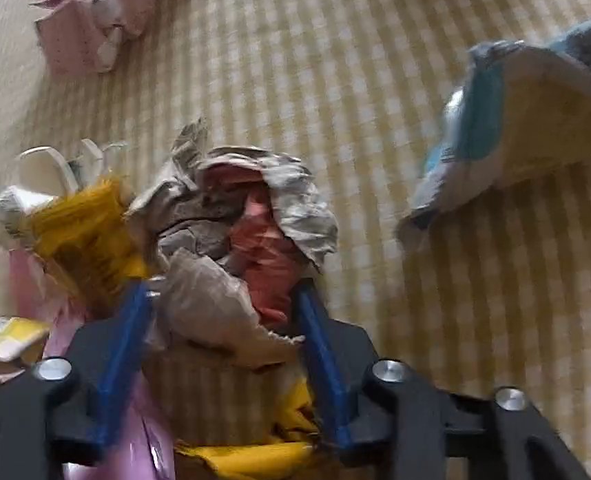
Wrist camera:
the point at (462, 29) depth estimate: 13.8 cm
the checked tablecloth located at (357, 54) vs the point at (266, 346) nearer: The point at (266, 346)
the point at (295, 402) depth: 12.7 cm
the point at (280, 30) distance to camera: 16.9 cm
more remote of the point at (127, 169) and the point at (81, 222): The point at (127, 169)
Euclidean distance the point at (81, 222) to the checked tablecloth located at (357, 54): 11.9 cm
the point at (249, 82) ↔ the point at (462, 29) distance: 9.2 cm
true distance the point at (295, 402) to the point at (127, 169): 13.1 cm
